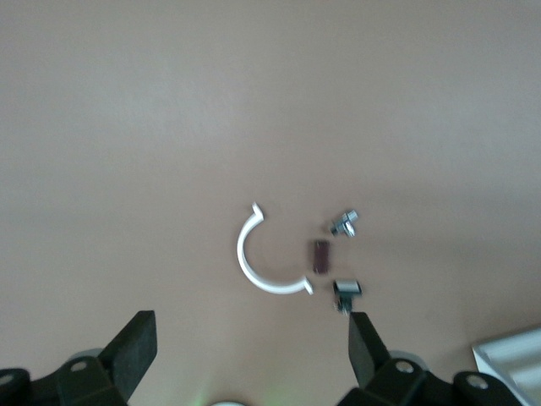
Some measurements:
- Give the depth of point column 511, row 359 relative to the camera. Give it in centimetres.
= 63
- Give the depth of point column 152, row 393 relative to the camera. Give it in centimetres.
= 71
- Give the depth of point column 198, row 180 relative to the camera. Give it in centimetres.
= 62
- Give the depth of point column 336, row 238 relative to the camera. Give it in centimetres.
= 63
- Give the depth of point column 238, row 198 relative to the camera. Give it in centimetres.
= 63
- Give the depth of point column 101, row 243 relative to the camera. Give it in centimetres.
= 65
